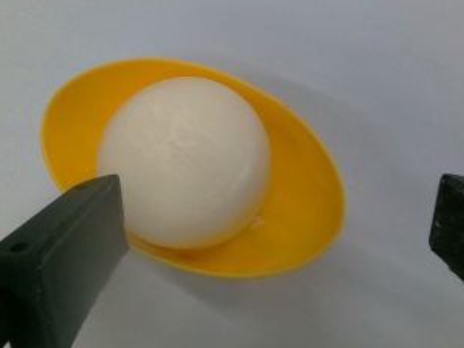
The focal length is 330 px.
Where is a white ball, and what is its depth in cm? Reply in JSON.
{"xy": [184, 147], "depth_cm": 11.9}
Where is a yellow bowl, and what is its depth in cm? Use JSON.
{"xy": [293, 232], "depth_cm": 13.7}
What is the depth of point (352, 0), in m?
0.20
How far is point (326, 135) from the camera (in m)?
0.18
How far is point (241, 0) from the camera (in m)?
0.21
